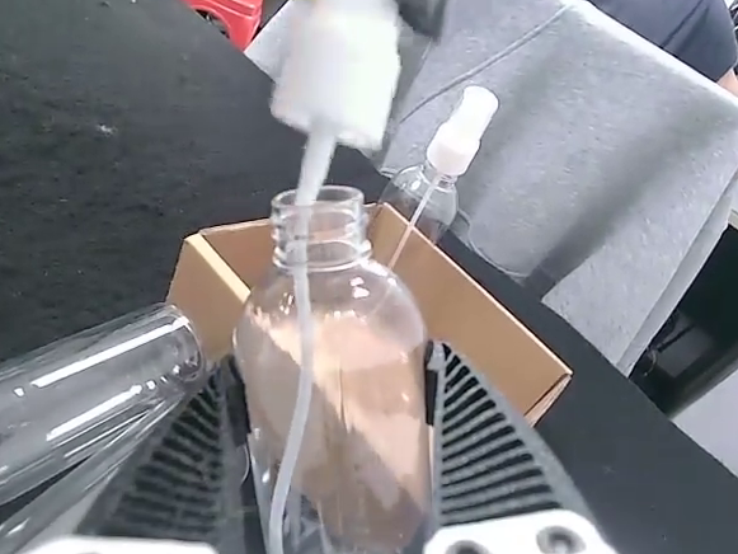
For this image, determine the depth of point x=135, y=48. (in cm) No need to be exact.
Roughly 48 centimetres
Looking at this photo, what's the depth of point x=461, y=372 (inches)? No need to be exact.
Roughly 5 inches
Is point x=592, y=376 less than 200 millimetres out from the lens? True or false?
False
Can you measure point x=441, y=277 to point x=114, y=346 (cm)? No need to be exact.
Roughly 19 centimetres
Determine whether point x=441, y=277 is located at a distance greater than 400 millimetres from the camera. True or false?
False
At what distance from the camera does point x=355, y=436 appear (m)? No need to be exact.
Roughly 0.11 metres
